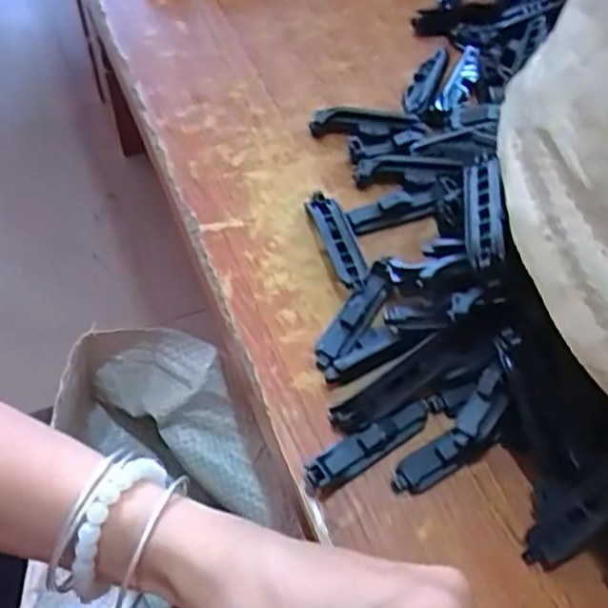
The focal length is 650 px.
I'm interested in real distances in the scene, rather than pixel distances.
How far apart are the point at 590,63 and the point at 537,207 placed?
0.06 m

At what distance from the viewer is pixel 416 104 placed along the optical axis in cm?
43.5

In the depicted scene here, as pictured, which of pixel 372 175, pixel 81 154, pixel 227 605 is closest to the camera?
pixel 227 605

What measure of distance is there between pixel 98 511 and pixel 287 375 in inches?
5.21

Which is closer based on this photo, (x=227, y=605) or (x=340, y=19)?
(x=227, y=605)

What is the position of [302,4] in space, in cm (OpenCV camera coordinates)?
(-0.1, -22.9, 49.3)

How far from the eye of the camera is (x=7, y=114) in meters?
1.16

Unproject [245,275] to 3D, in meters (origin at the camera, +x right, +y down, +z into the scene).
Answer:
(-0.034, -0.016, 0.374)

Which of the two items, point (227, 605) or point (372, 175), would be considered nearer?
point (227, 605)

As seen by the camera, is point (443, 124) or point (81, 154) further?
point (81, 154)

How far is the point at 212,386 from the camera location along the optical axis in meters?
0.42

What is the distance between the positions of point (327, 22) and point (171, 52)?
122mm

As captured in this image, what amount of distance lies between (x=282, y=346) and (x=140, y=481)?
124 millimetres

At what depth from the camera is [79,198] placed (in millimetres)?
1121

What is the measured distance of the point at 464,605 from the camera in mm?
203

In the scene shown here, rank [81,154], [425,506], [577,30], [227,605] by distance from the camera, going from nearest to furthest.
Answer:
[227,605] → [577,30] → [425,506] → [81,154]

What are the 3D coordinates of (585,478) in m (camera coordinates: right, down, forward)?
(0.130, 0.081, 0.297)

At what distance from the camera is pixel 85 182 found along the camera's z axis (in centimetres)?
110.5

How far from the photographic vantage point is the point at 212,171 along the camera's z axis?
41.1 centimetres

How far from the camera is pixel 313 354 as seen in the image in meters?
0.35

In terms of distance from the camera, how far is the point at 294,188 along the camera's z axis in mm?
412

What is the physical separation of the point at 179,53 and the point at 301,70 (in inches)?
3.41

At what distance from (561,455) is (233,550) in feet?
0.58
